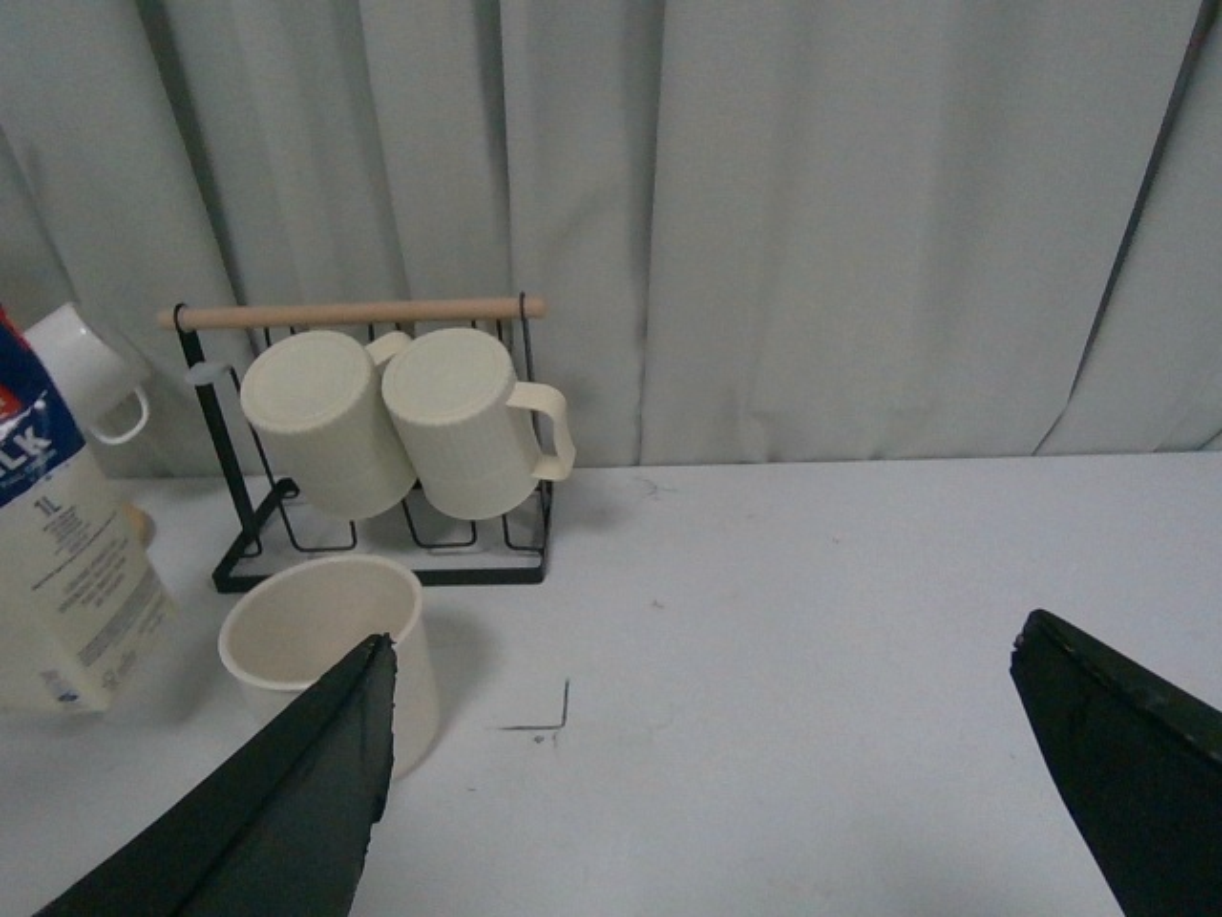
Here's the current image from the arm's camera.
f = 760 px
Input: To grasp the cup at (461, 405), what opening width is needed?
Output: ~3.5 in
